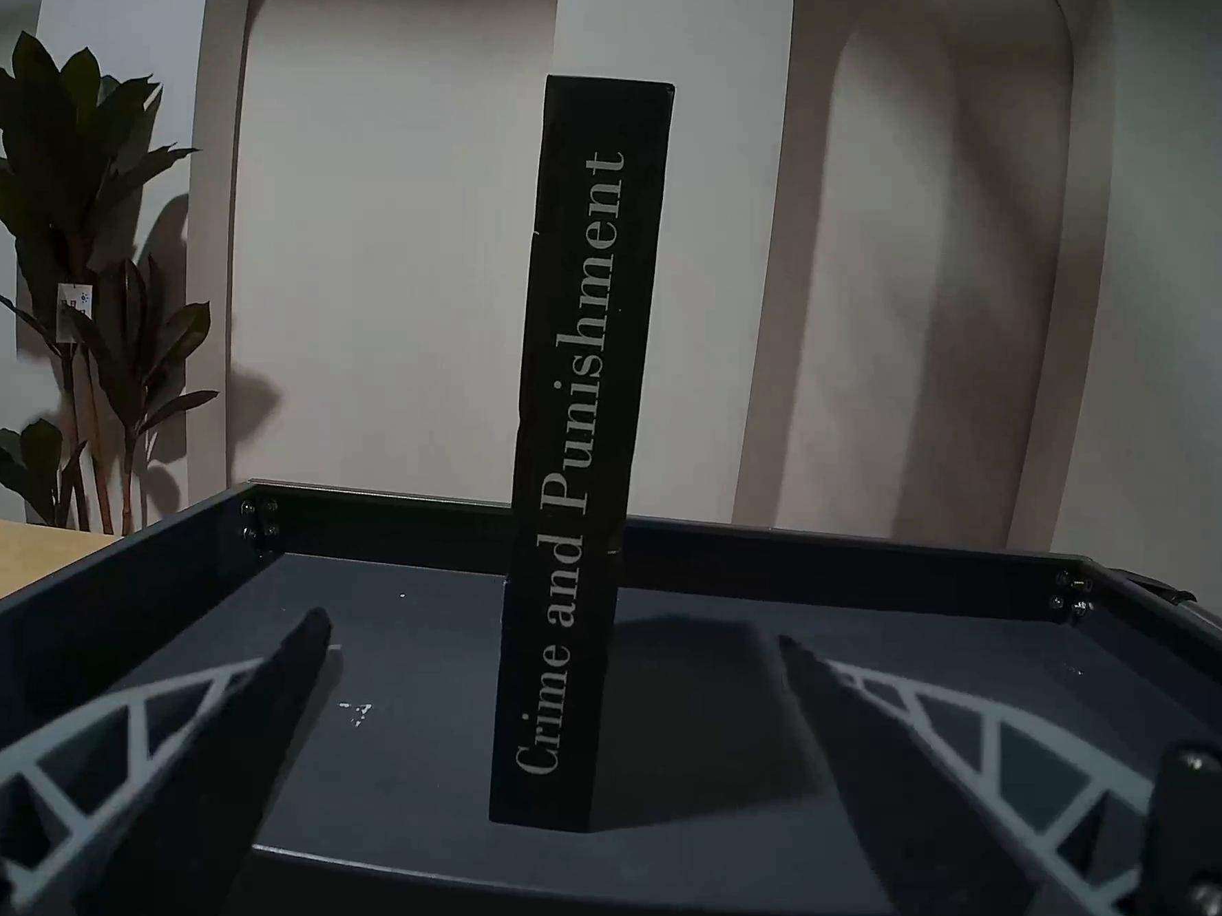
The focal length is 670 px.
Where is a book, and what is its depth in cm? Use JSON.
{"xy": [605, 129], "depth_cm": 20.0}
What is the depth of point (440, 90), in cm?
153.4
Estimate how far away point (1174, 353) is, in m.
1.379
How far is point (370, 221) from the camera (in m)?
1.606
